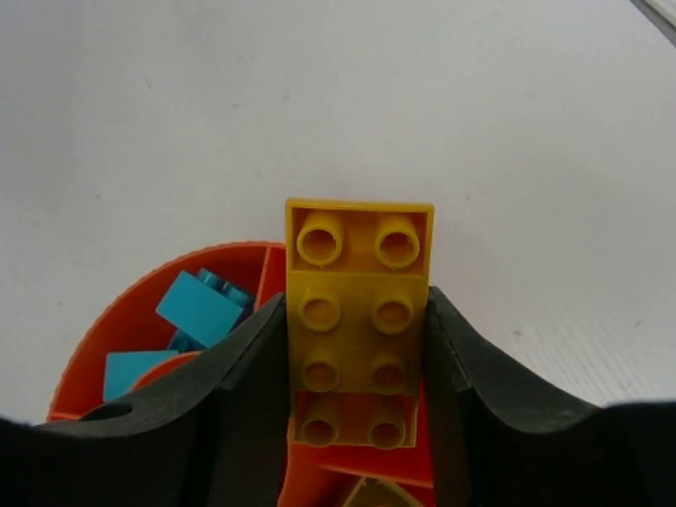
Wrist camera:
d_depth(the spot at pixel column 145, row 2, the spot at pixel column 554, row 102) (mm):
91
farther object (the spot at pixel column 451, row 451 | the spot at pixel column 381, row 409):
spot at pixel column 381, row 409
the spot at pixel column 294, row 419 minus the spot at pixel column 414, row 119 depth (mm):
-177
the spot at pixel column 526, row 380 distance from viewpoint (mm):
85
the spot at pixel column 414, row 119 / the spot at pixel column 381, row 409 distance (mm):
213
